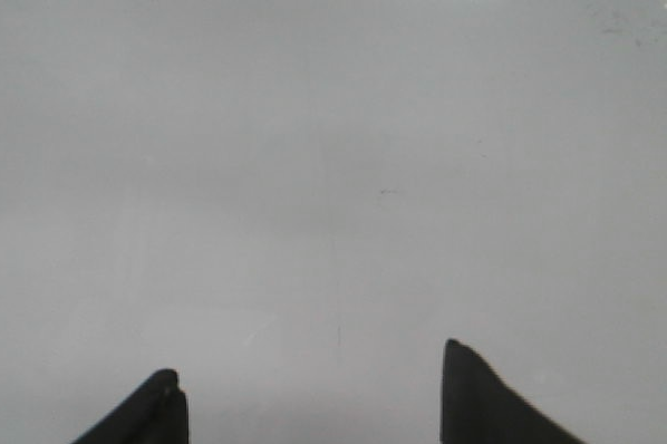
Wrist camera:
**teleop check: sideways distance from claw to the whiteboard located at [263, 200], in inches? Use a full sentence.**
The left-right offset of the whiteboard located at [263, 200] with respect to the end effector is 1.1 inches to the left.

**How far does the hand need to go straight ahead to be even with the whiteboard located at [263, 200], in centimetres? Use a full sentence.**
The axial distance from the jaws to the whiteboard located at [263, 200] is 19.6 centimetres.

